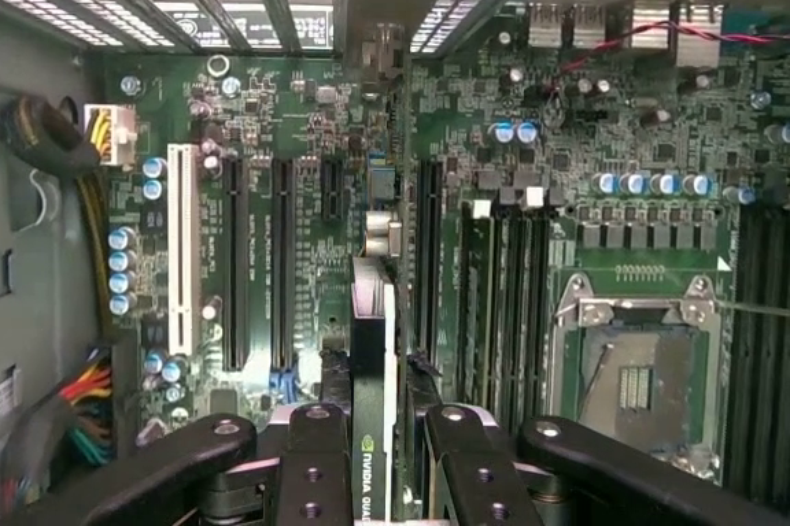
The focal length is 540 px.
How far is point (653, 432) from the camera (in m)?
0.240
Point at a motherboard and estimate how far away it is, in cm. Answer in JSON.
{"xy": [557, 196], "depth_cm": 21.4}
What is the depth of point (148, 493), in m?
0.080
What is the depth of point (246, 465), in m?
0.094
